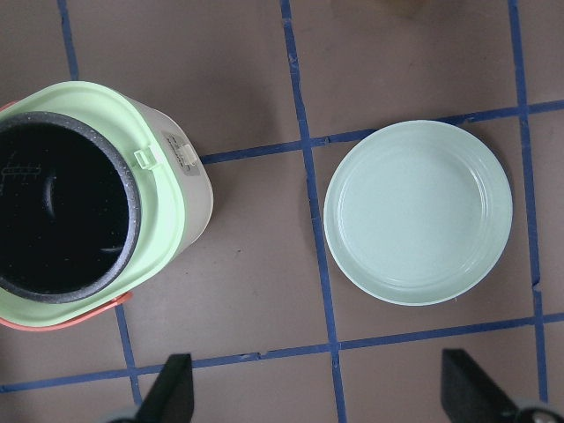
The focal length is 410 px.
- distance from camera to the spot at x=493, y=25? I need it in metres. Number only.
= 0.434
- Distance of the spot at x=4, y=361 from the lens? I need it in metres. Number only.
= 0.501
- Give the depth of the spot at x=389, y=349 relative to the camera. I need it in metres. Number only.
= 0.482
